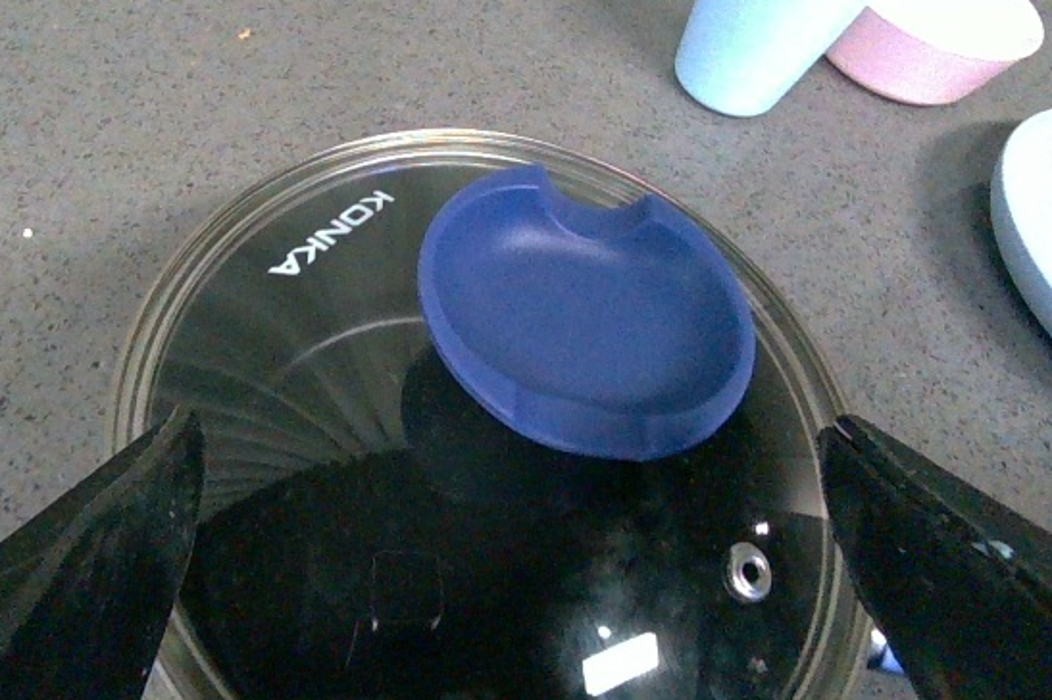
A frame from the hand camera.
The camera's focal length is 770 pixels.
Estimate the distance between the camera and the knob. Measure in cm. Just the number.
13.8
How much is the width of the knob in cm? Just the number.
5.8
